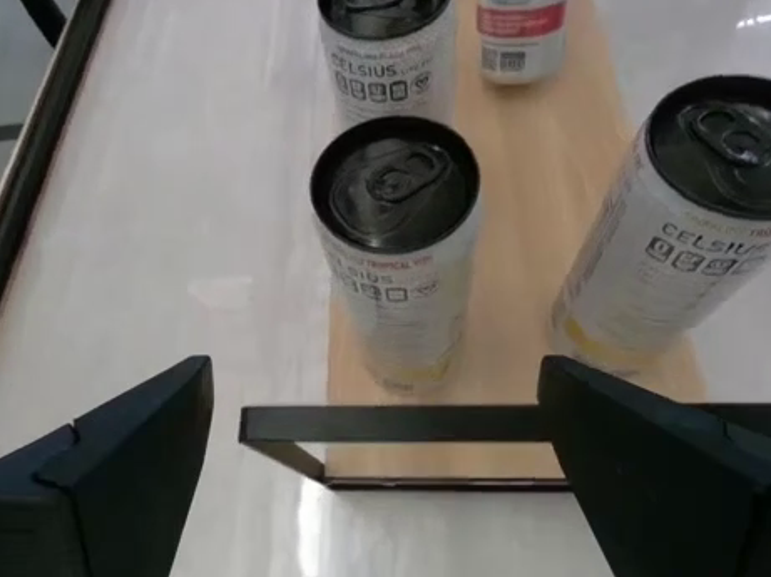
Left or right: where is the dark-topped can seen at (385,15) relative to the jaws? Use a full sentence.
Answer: Compared with the jaws, the dark-topped can seen at (385,15) is off to the right.
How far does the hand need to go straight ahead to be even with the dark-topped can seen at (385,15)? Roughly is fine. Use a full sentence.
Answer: Along the gripper's pointing direction, the dark-topped can seen at (385,15) lies ahead of the fingertips by 0.14 m.
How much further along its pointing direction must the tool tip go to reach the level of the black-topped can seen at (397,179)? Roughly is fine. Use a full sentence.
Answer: Projected onto the approach axis, the distance from the fingertips to the black-topped can seen at (397,179) comes to 0.08 m.
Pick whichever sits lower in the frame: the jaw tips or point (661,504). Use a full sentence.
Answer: Point (661,504) is lower in the frame.
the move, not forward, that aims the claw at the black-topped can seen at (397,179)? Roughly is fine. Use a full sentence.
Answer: Lining up the fingers on the black-topped can seen at (397,179) means moving them 0.01 m to the right and 0.03 m up.
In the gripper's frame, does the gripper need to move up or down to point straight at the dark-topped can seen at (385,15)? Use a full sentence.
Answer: In the gripper's own frame, pointing straight at the dark-topped can seen at (385,15) requires the gripper to move up.
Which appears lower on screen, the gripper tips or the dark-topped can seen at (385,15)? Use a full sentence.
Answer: In the 2D image, the gripper tips appear lower than the dark-topped can seen at (385,15).
